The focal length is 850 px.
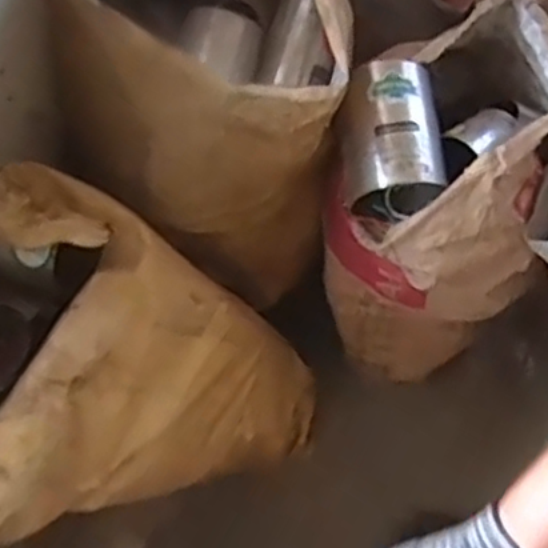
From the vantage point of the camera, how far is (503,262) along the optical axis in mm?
1048

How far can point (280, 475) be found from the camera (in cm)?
136.7

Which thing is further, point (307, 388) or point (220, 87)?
point (307, 388)

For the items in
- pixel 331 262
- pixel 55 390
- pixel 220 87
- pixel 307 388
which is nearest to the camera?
pixel 220 87

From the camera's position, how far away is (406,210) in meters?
1.04

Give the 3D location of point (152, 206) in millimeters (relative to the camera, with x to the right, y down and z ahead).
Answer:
(-163, -95, 1193)

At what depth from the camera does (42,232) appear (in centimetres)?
97.8

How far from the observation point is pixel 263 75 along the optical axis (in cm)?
102.0

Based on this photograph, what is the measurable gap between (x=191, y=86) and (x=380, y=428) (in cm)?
72.2

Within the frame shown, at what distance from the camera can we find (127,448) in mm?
1075

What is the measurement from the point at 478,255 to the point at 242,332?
333 mm

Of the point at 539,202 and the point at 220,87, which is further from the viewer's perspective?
the point at 539,202

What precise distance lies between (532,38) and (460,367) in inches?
23.67

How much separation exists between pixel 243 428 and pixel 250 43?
539 mm

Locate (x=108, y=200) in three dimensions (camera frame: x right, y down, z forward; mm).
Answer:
(-195, -90, 1055)

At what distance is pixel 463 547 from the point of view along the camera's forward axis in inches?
18.77

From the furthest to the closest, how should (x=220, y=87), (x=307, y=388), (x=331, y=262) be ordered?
(x=307, y=388) > (x=331, y=262) > (x=220, y=87)

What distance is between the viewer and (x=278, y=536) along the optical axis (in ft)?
4.43

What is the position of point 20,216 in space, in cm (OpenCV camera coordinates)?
(-27.4, -6.5, 98.0)

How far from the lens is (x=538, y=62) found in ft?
3.49

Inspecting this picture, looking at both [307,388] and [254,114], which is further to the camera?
[307,388]

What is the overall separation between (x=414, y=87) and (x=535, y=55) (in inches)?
7.73

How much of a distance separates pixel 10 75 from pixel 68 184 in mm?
149
